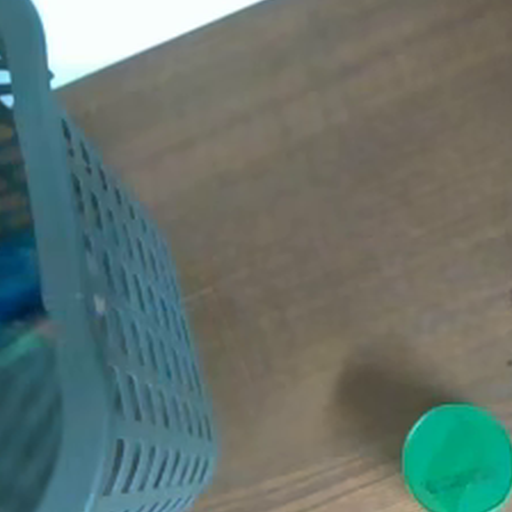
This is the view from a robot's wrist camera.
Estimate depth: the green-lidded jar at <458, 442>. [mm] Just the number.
430

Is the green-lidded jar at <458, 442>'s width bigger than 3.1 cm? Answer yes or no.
yes

